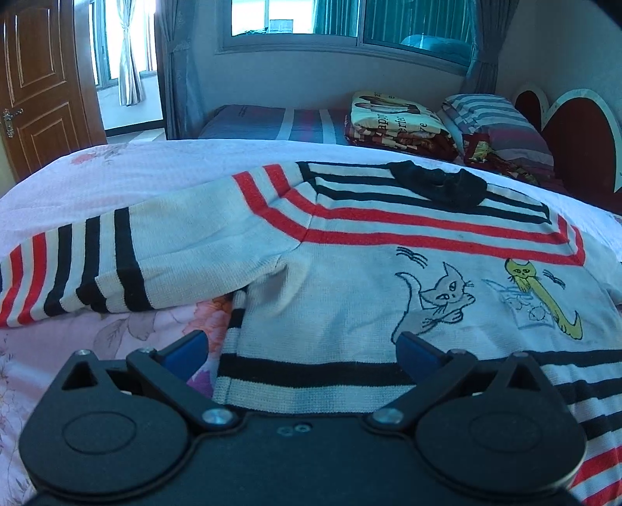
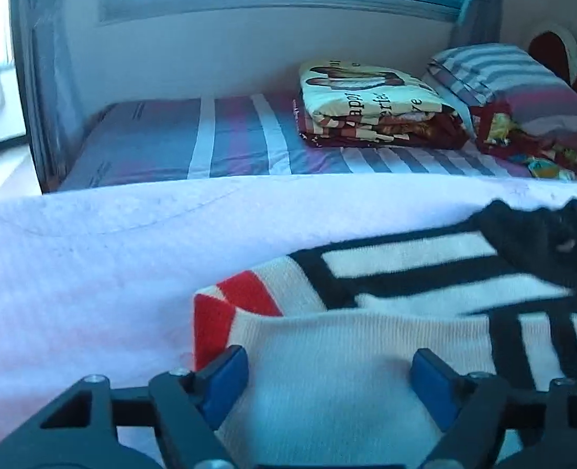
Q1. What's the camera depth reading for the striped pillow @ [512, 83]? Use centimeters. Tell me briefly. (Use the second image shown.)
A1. Around 109.7 centimetres.

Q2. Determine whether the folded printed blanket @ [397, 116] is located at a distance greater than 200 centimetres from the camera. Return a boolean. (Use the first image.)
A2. false

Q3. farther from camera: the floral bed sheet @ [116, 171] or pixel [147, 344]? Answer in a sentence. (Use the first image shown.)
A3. The floral bed sheet @ [116, 171] sits farther back.

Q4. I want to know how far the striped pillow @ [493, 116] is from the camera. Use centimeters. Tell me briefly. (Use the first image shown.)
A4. 105.5 centimetres, roughly.

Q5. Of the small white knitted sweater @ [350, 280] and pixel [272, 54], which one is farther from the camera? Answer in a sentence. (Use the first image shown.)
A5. The more distant is pixel [272, 54].

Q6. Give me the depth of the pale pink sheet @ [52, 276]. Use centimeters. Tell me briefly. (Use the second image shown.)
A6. Estimated at 19.9 centimetres.

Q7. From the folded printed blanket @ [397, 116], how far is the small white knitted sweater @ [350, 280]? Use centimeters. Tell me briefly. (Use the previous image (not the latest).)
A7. About 114.7 centimetres, straight-line.

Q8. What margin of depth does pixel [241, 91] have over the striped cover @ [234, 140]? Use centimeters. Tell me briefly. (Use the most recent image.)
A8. Roughly 42.5 centimetres farther from the camera.

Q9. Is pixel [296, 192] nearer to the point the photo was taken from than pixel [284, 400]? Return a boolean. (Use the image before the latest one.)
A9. false

